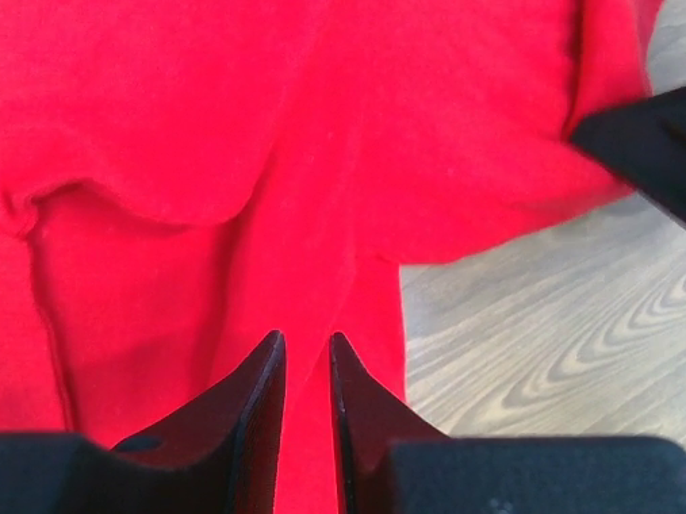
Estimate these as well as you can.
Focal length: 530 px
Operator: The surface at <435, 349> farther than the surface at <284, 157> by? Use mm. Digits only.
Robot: 54
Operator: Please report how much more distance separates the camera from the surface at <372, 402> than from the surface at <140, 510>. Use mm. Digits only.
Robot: 48
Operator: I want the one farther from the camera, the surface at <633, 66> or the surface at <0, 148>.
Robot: surface at <633, 66>
